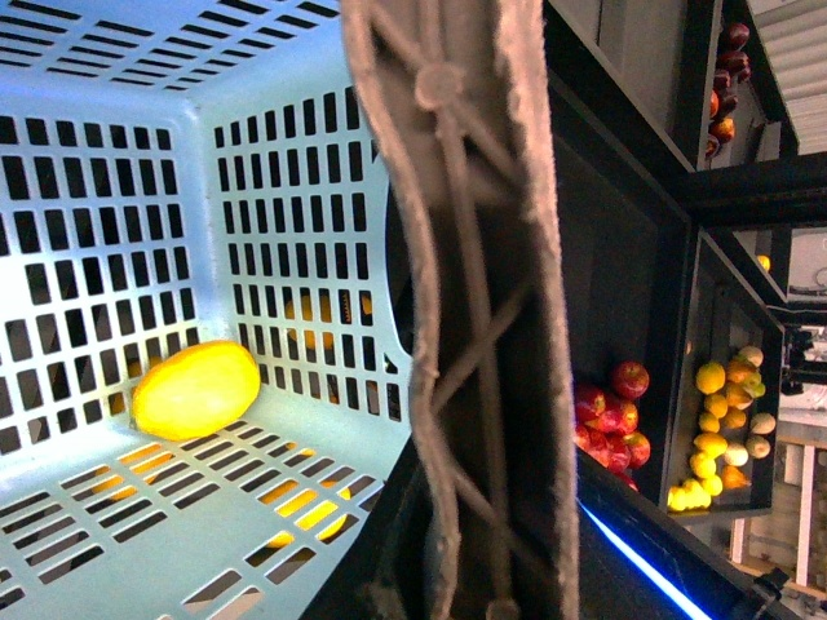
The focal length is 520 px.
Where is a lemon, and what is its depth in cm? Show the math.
Pixel: (195, 389)
Edges: (174, 354), (216, 431)
Span in pixels = √((216 − 174)² + (431 − 354)²) = 88 px
Real span ≈ 5.4 cm
Depth = focal length × real span / span in pixels = 520 × 5.4 / 88 = 31.9 cm
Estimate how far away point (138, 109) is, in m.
0.29
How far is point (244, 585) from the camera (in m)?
0.22
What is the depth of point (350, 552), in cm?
7.0
